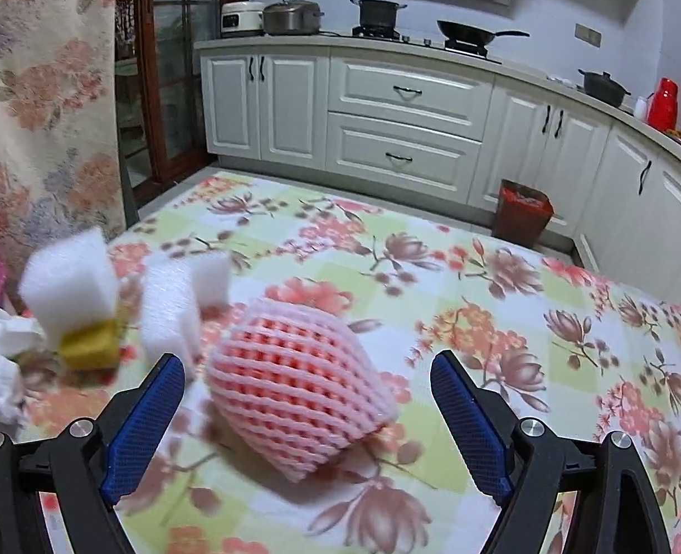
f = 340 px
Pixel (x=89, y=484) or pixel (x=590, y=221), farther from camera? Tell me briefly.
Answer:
Pixel (x=590, y=221) is the more distant one.
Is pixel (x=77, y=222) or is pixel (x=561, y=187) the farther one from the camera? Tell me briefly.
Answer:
I think pixel (x=561, y=187).
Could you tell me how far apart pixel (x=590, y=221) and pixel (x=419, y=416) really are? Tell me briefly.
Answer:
It comes to 1.55 m.
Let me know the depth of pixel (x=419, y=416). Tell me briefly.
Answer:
Approximately 0.21 m.
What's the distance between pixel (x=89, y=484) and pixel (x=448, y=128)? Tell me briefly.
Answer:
Straight line: 1.58 m.
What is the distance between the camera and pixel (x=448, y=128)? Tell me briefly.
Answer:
About 1.36 m.
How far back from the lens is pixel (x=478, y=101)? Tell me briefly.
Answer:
Maybe 1.25 m.
